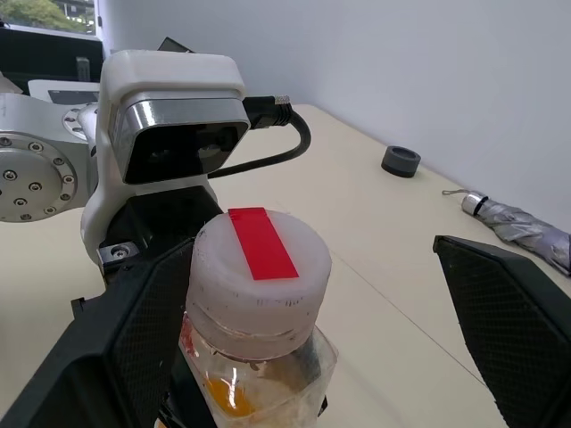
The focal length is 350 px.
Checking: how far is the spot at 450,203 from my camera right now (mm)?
590

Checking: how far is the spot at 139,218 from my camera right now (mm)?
144

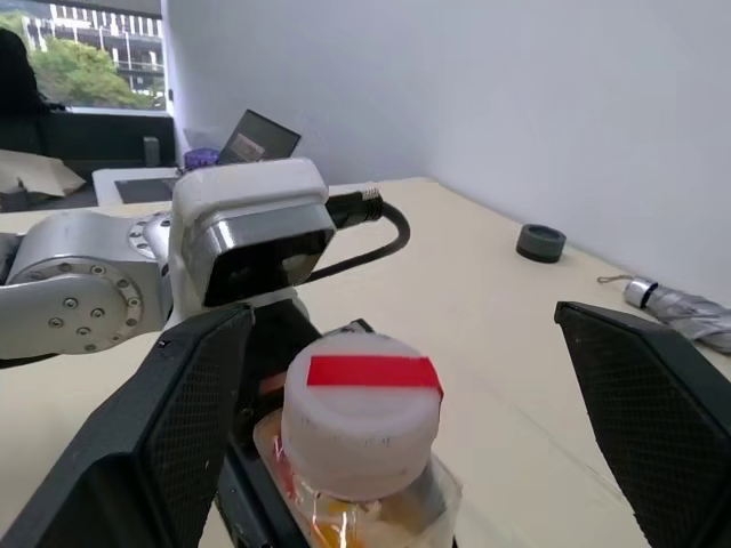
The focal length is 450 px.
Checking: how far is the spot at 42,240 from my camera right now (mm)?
199

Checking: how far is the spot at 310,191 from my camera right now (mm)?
148

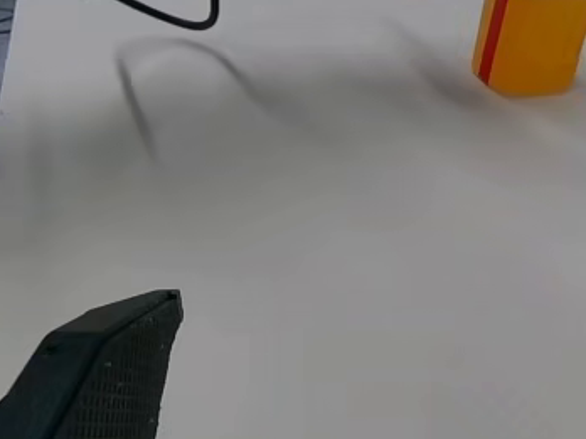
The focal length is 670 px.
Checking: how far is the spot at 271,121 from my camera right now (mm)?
346

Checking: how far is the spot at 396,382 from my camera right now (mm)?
212

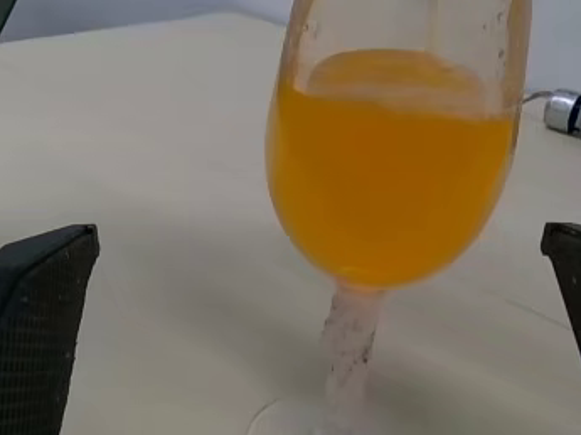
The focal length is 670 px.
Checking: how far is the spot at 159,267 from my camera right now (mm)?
349

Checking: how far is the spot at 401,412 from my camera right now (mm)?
274

